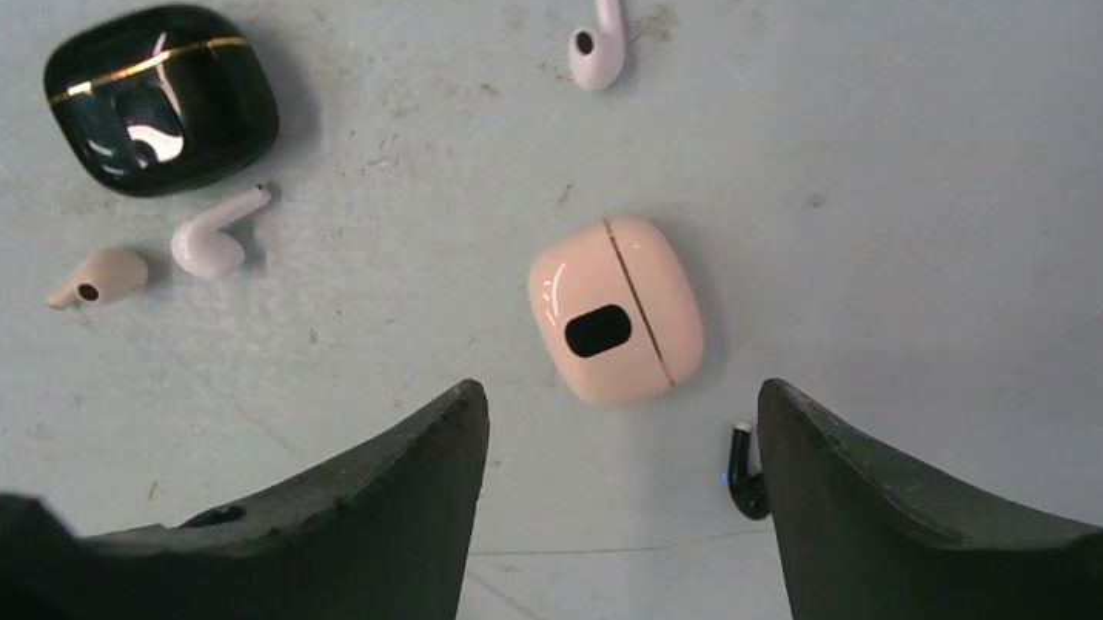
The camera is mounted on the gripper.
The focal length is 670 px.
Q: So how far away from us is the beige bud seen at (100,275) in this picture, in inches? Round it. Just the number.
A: 7
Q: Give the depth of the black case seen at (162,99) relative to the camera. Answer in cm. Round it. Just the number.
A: 17
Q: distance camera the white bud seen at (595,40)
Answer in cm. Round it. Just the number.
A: 18
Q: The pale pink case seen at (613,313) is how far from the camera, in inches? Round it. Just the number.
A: 7
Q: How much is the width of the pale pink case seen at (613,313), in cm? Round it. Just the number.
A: 4
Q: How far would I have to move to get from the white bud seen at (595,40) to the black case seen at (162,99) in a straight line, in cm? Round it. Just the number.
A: 11
